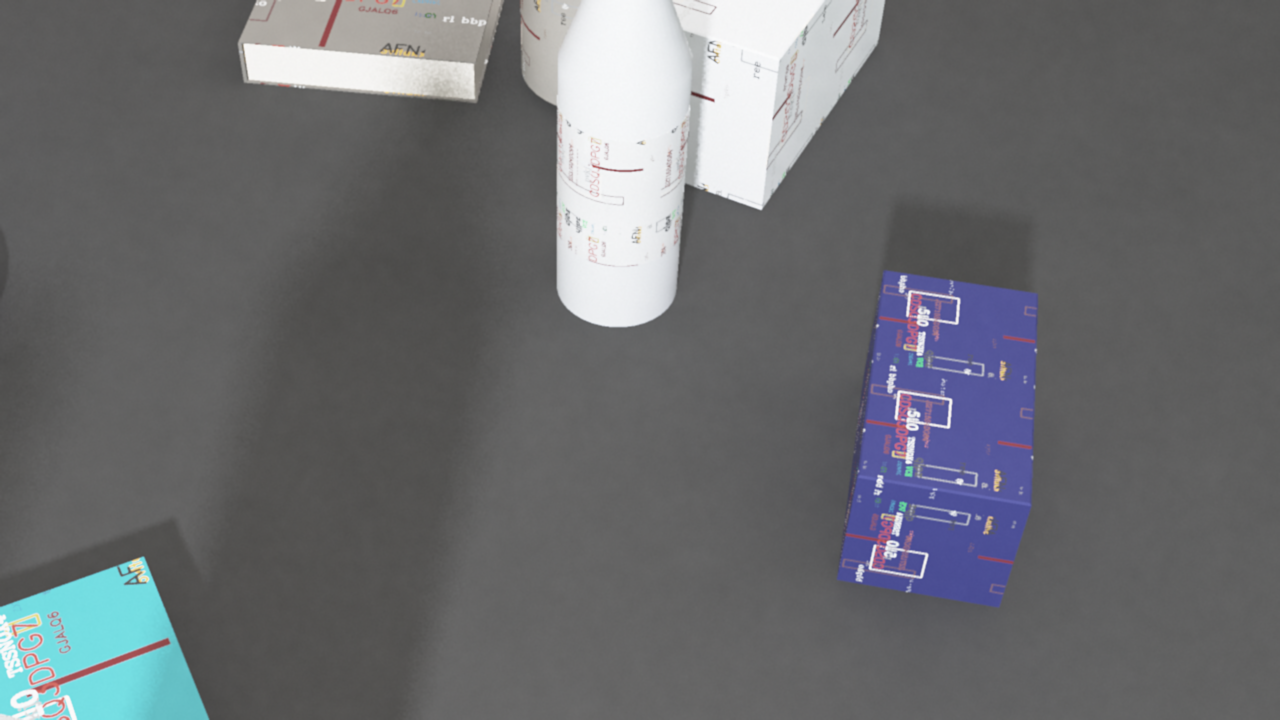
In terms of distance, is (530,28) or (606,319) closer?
(606,319)

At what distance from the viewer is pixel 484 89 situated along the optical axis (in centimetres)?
96.3

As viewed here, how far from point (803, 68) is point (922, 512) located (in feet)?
0.929

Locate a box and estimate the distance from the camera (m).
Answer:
(766, 84), 0.843 m

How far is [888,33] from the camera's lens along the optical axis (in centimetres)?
101.6

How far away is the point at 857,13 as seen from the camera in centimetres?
93.8

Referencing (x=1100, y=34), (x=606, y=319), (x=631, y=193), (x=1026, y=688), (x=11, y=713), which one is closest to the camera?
(x=11, y=713)

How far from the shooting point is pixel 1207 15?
1042 mm

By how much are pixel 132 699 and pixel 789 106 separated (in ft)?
1.437

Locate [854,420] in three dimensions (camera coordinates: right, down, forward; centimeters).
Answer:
(10.0, 2.8, 79.7)

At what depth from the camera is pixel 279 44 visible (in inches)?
36.97

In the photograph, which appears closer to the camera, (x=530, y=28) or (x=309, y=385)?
(x=309, y=385)

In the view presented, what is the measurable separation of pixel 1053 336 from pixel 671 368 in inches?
7.52

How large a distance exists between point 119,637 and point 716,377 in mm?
298

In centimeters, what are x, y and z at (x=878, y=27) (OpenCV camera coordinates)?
(13.9, -19.4, 99.5)

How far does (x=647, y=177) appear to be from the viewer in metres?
0.770

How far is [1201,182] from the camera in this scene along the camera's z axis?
0.930 meters

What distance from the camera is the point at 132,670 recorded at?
65.9cm
